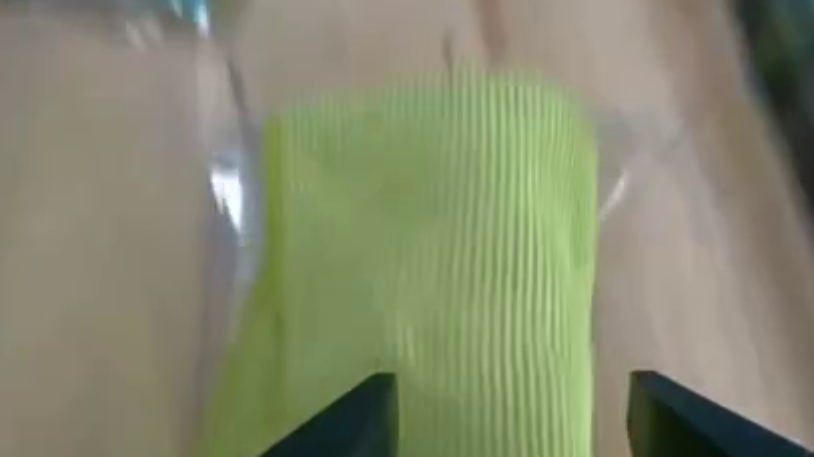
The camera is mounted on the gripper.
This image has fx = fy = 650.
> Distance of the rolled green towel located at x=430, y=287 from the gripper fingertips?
About 1.0 inches.
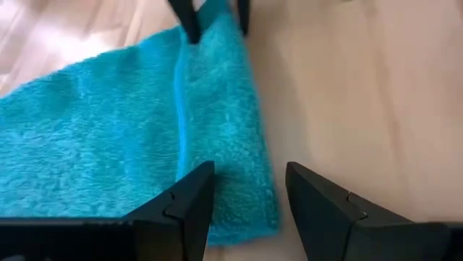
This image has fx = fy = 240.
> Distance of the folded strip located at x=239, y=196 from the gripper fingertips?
About 0.5 inches.
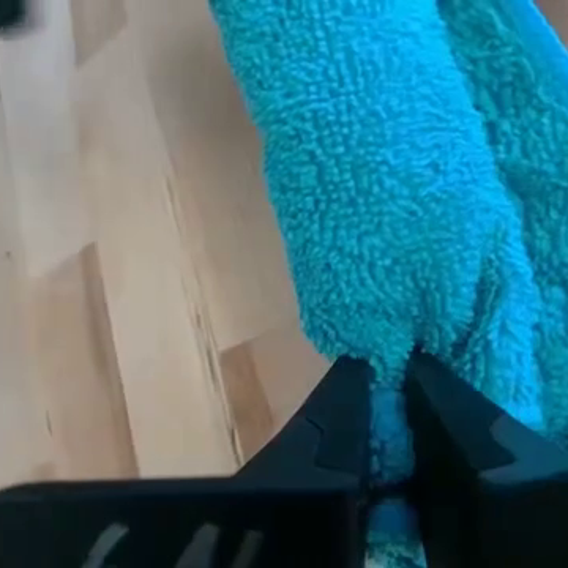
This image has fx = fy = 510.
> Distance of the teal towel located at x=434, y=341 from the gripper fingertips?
About 0.6 inches.
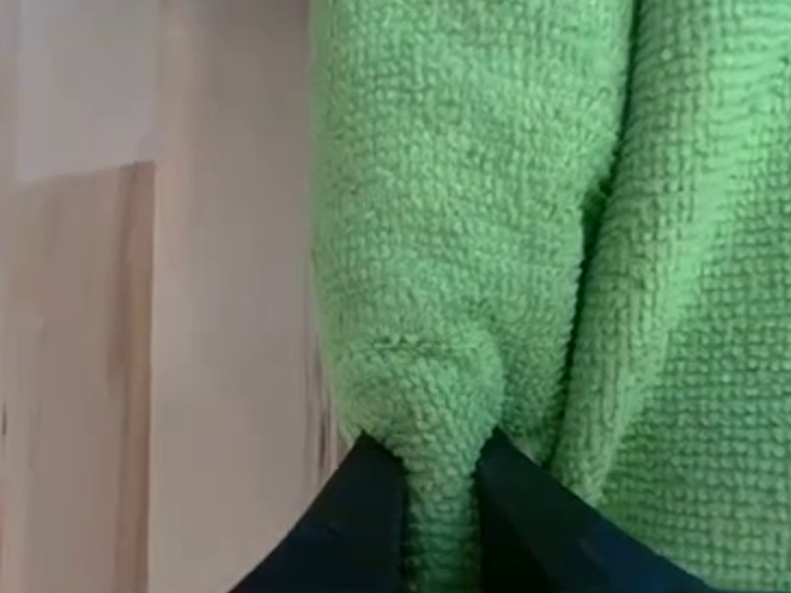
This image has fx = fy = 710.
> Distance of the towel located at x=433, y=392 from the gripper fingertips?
About 0.5 inches.
